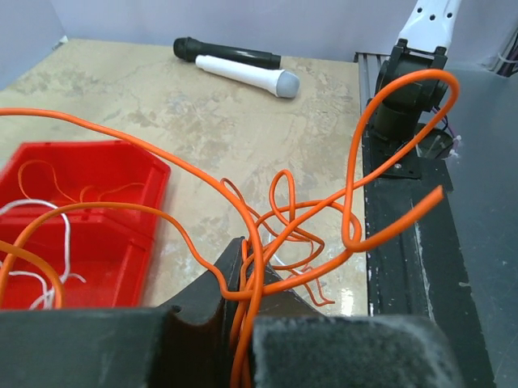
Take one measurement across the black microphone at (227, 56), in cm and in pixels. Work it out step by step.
Physical span: about 23.1 cm
Endpoints: (173, 46), (279, 66)
Apparent span = sqrt((279 - 173)^2 + (66 - 46)^2) = 108 px
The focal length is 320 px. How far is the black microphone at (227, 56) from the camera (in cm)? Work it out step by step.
Distance from the camera = focal length * physical span / apparent span = 320 * 23.1 / 108 = 68.4 cm
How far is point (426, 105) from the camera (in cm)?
42.4
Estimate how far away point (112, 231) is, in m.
0.33
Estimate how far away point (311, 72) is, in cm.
66.9
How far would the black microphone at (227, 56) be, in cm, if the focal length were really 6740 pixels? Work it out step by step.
Distance from the camera = focal length * physical span / apparent span = 6740 * 23.1 / 108 = 1441.6 cm
